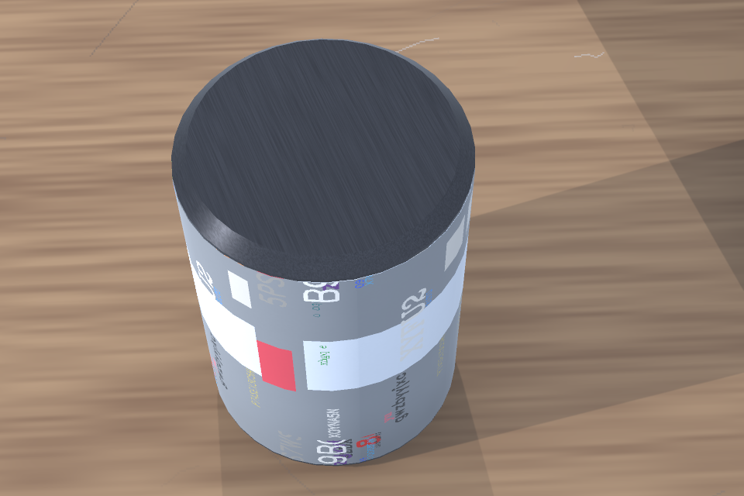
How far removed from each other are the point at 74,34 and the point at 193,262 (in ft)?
0.606

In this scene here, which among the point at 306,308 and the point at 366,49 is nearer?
the point at 306,308

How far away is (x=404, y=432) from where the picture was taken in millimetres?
382

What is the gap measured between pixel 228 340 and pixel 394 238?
2.61 inches

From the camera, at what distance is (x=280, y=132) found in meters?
0.320

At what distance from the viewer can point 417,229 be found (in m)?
0.305

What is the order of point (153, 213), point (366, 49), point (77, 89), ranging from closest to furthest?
point (366, 49), point (153, 213), point (77, 89)

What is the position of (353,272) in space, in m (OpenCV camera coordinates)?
(-0.004, 0.006, 0.301)

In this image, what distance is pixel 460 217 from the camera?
315 mm

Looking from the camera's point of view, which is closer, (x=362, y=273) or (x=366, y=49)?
(x=362, y=273)

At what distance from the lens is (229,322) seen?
336 mm

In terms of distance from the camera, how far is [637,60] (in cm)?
47.8

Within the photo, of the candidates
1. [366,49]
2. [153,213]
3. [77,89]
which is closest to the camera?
[366,49]

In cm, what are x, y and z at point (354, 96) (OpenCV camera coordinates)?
(-0.4, -3.7, 32.6)

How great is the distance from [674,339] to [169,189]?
0.174m

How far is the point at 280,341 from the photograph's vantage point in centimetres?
32.8

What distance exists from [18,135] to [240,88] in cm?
16.0

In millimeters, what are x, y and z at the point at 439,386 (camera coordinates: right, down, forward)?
(19, 40, 380)

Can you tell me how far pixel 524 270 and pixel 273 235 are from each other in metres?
0.145

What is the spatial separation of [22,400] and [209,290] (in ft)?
0.339

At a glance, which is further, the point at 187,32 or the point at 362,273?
the point at 187,32

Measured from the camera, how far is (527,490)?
38.6 centimetres

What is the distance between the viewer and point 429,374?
0.365 m
